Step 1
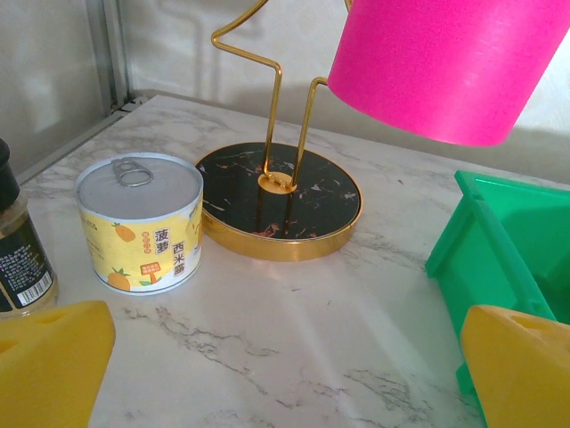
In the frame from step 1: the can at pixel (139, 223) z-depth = 19.0 cm
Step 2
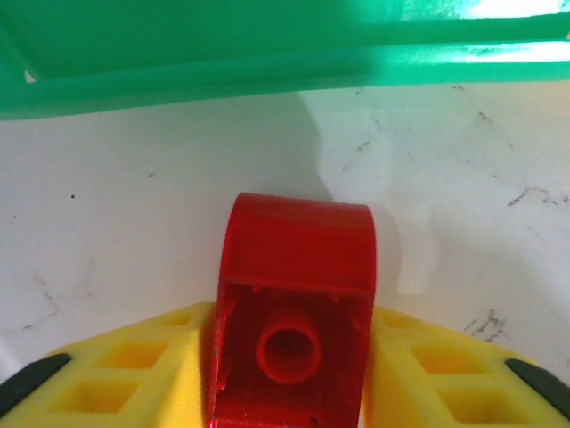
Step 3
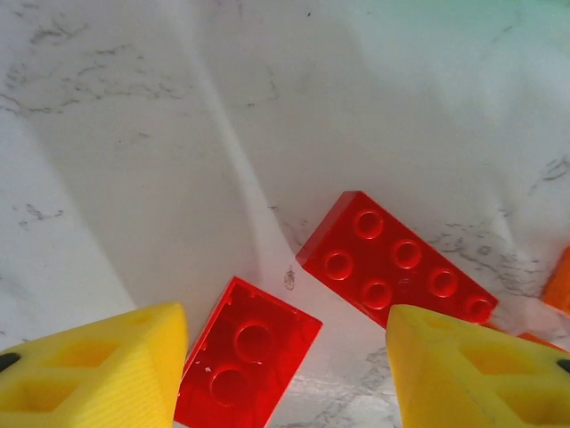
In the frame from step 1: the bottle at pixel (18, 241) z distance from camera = 16.8 cm
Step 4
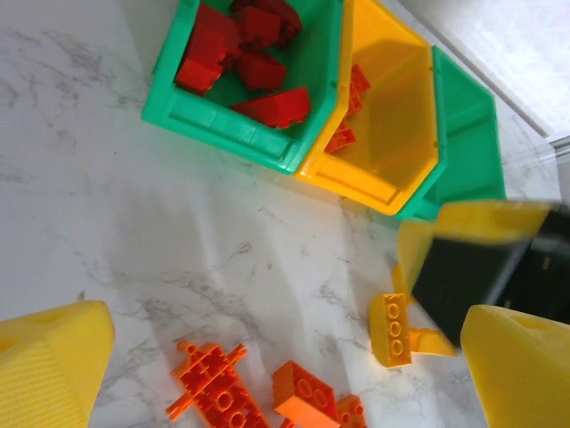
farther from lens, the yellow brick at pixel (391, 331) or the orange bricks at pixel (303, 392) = the yellow brick
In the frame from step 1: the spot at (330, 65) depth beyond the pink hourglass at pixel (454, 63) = 32.0 cm
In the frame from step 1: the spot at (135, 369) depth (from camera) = 18.7 cm
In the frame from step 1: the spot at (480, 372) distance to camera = 8.7 cm
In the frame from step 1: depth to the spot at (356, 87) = 13.8 cm
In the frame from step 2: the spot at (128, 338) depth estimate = 7.2 cm
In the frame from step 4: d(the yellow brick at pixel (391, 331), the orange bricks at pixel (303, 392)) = 11.1 cm
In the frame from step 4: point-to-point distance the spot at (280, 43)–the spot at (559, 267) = 29.0 cm
